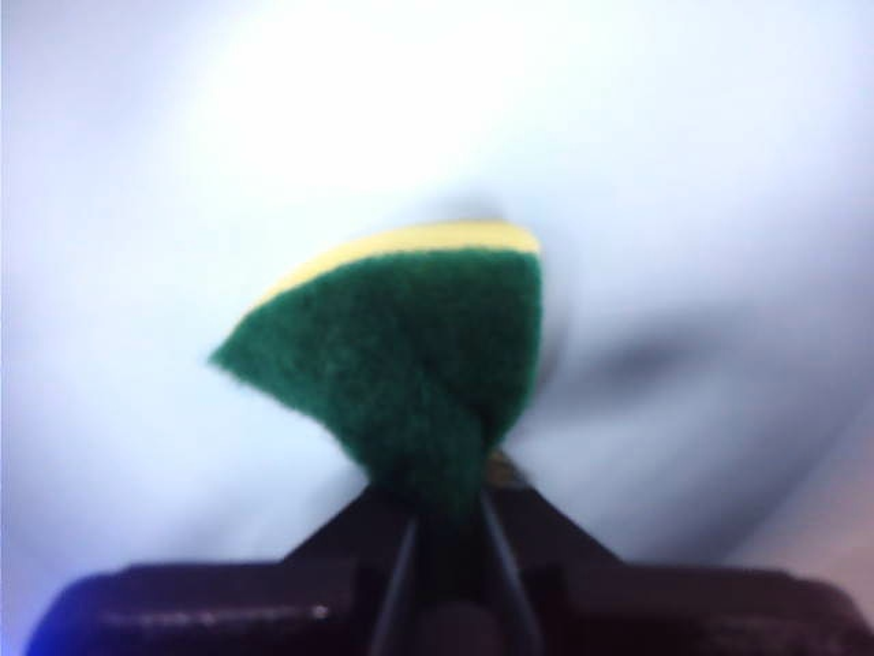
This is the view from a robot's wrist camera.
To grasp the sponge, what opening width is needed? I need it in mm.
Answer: Just about 54 millimetres.
